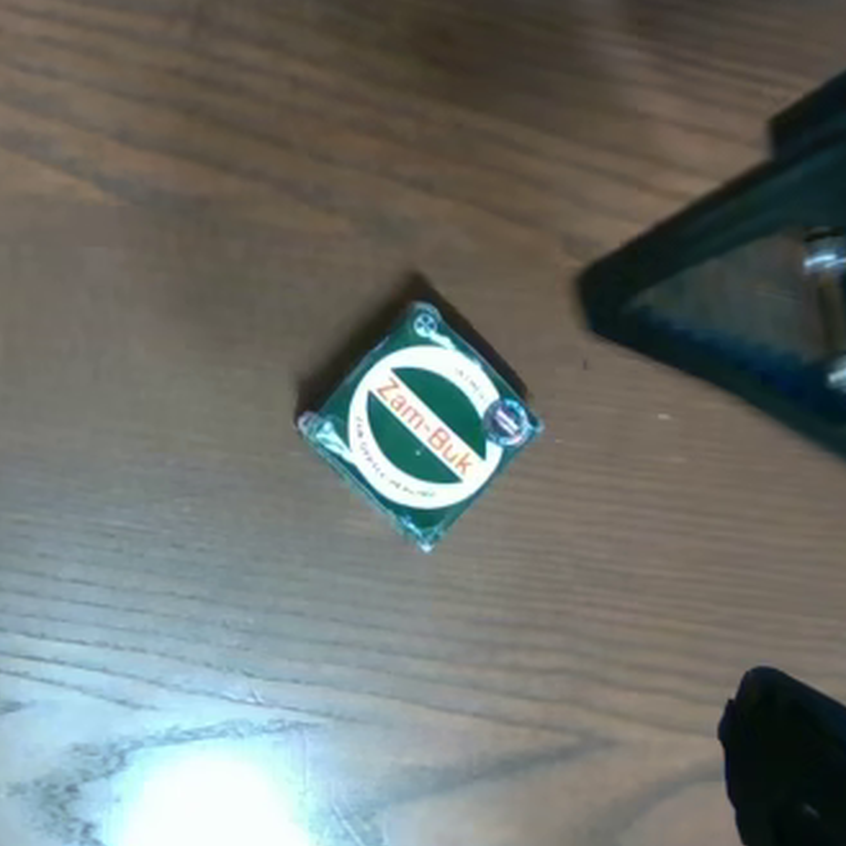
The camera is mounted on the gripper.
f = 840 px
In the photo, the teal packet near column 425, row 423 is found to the right of the gripper.
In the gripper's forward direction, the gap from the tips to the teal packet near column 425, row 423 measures 8 in.
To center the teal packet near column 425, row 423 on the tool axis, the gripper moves 1 in to the right and 2 in down.
